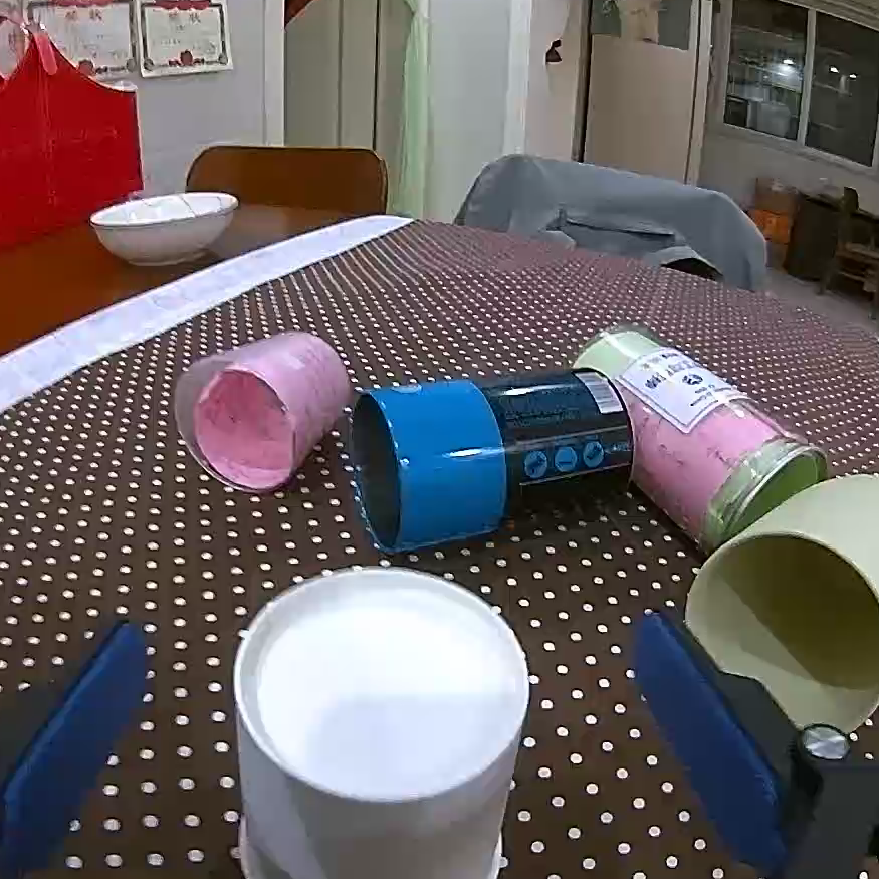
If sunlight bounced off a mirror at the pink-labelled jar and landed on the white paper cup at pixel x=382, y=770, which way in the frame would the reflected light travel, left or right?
Left

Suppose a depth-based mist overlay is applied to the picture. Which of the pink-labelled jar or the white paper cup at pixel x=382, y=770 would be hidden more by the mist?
The pink-labelled jar

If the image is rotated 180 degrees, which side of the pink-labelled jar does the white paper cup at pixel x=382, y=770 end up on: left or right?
Right

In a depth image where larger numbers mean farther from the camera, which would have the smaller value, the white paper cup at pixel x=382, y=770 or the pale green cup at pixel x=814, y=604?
The white paper cup

